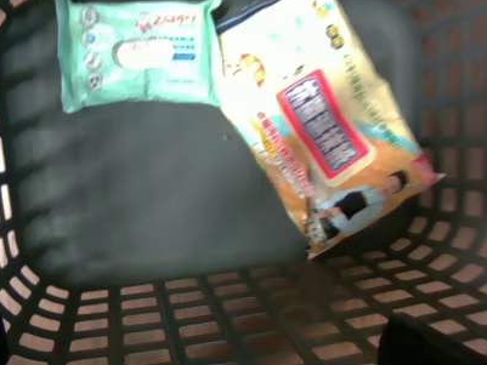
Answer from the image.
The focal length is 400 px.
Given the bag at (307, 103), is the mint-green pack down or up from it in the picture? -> up
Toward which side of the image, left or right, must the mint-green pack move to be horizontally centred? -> right
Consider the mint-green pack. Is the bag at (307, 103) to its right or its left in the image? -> right
